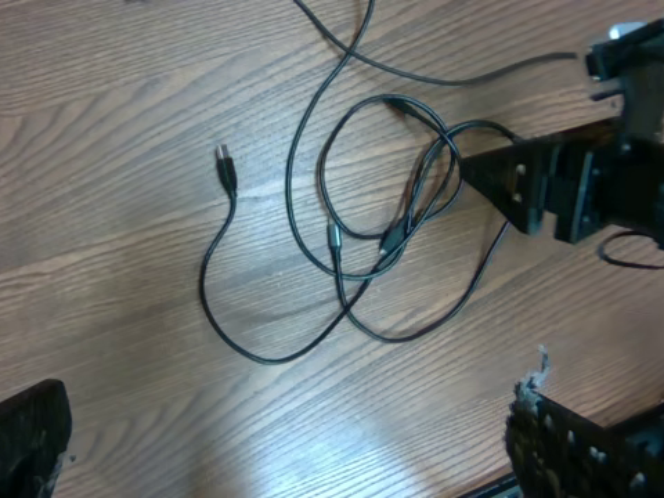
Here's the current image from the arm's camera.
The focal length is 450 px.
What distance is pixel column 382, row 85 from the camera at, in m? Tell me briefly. Around 0.438 m.
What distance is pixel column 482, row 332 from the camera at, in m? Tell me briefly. Around 0.476 m.
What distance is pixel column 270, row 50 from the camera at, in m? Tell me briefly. Around 0.412 m.
